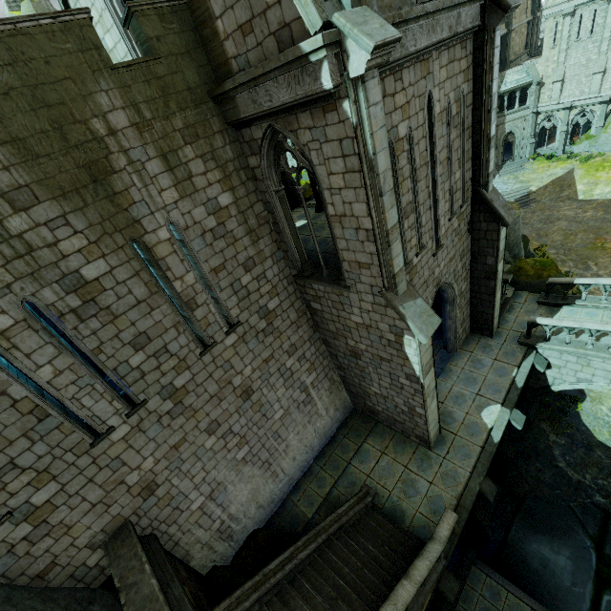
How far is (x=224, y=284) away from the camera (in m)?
8.84

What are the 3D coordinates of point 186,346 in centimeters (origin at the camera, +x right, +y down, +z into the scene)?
(-328, 112, 842)

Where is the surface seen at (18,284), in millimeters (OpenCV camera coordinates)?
(-5374, -402, 5723)

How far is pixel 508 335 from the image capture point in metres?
14.8

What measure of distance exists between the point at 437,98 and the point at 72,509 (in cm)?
1384

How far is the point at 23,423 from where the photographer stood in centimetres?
625

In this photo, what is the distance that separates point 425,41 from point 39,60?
305 inches

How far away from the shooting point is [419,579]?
291 inches

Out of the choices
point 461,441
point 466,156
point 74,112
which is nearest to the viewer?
point 74,112

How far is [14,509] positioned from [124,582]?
2.87m

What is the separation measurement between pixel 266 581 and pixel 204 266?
820 cm

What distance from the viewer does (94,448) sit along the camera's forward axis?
7.32 metres

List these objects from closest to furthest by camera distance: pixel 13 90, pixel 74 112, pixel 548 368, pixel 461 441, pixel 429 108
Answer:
pixel 13 90 < pixel 74 112 < pixel 429 108 < pixel 461 441 < pixel 548 368

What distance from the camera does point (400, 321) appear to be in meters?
8.36

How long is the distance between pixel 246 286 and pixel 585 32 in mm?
46909

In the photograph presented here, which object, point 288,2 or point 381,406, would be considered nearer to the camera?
point 288,2

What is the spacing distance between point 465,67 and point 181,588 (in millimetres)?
15858

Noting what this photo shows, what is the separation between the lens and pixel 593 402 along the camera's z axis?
16953 mm

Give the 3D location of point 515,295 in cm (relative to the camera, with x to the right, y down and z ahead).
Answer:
(1137, -54, 1658)

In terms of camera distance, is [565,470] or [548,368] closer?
[548,368]

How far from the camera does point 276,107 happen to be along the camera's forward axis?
646 centimetres

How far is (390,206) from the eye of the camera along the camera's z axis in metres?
6.91
